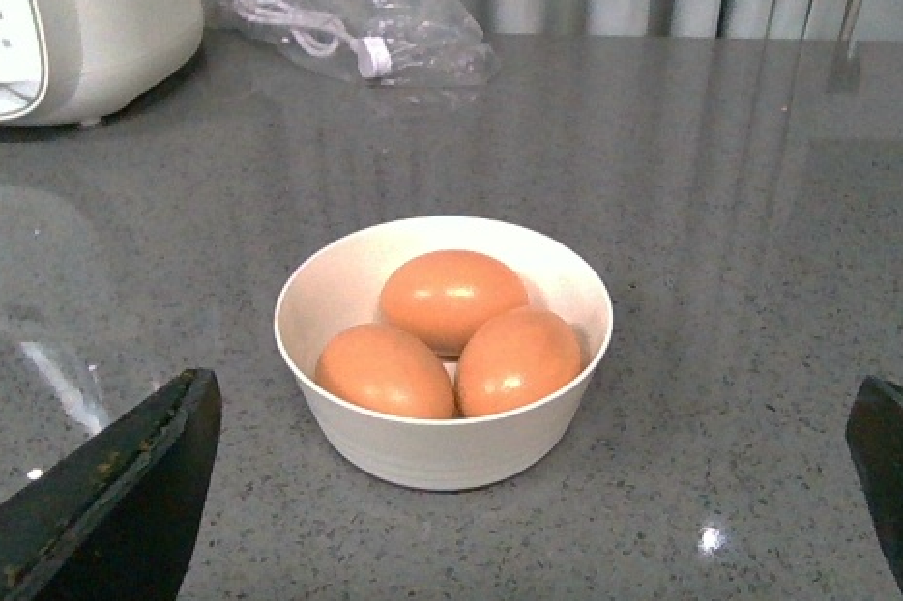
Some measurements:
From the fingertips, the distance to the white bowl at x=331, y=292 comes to 0.21 metres.
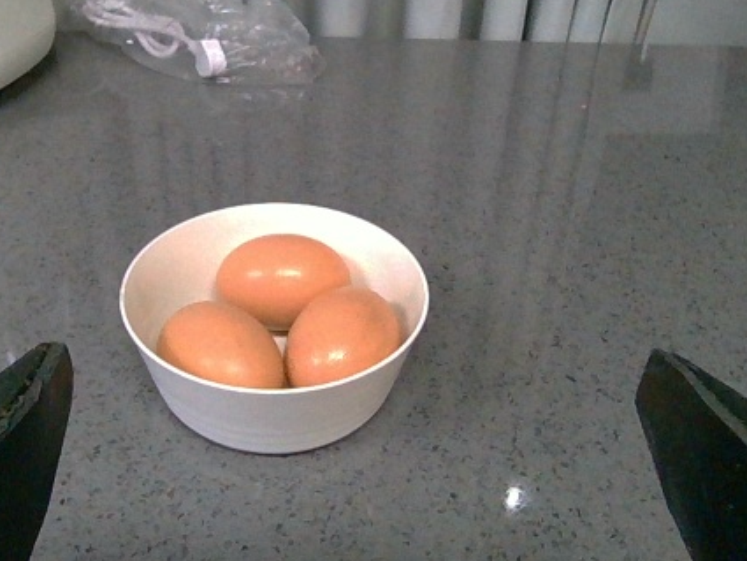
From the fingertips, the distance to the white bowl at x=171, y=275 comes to 0.21 metres.
